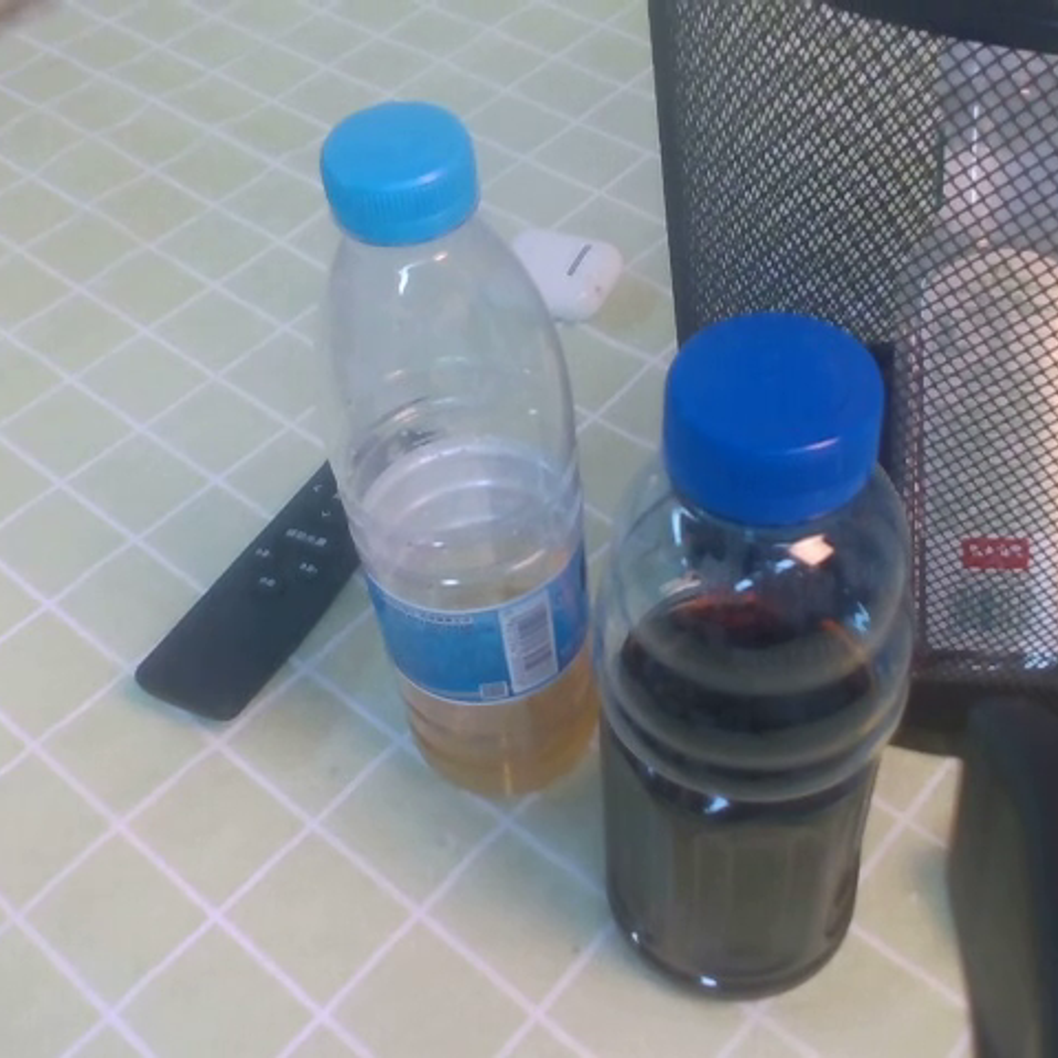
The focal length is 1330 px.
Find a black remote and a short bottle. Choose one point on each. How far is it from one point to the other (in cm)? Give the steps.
Black remote: pixel (221, 655), depth ~ 47.3 cm
Short bottle: pixel (450, 419), depth ~ 30.8 cm
Difference across the image ~ 11.6 cm
Depth difference = 47.3 - 30.8 = 16.5 cm
Total distance = sqrt(difference across the image**2 + depth difference**2) = sqrt(11.6**2 + 16.5**2) = 20.2 cm
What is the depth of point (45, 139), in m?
0.707
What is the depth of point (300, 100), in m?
0.720
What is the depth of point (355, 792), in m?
0.441
